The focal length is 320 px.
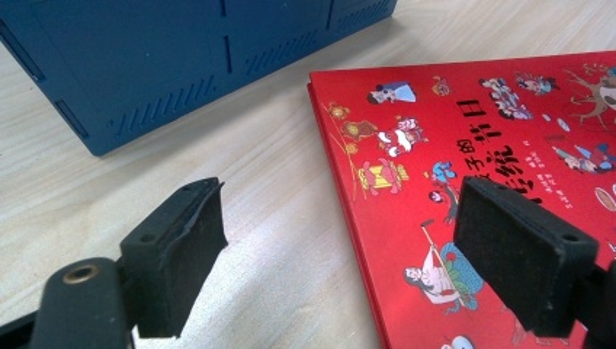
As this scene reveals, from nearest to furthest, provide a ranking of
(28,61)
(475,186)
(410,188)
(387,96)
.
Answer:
(475,186) < (28,61) < (410,188) < (387,96)

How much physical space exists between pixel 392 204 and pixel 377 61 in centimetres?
13.3

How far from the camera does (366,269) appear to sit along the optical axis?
0.448 feet

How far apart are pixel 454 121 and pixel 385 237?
8.6cm

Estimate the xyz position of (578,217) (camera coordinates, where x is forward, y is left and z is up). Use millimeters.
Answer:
(157, -136, -21)

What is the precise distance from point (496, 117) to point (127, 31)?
19.7cm

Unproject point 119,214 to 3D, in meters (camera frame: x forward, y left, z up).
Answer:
(0.152, 0.091, -0.019)

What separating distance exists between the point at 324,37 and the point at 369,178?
12.7 centimetres

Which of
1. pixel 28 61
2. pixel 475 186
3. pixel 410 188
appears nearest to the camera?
pixel 475 186

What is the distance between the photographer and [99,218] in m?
0.15

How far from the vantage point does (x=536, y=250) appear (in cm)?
6.6

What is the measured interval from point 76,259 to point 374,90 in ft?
0.57

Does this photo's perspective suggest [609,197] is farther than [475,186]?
Yes

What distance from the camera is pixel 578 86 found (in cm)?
20.8

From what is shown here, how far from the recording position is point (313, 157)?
0.603ft

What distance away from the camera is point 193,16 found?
0.15 metres

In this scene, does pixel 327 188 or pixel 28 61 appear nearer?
pixel 28 61

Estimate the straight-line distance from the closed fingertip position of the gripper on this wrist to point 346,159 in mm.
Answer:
53

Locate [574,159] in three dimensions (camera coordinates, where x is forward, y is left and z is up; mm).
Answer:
(175, -149, 9)

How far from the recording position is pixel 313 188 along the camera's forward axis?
0.17m

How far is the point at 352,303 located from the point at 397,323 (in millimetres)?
24

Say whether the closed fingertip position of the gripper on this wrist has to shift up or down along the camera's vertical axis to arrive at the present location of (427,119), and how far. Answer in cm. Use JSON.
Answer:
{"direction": "up", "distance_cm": 3.9}

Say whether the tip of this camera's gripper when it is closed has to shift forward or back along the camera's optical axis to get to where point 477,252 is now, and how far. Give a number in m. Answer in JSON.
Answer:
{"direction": "back", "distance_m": 0.026}

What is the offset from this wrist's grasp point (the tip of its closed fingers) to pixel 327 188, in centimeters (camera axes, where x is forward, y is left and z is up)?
(6.1, -0.1, 0.0)

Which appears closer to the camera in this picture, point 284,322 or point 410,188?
point 284,322

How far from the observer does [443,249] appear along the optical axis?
142 millimetres

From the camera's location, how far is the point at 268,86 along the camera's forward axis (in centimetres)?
21.0
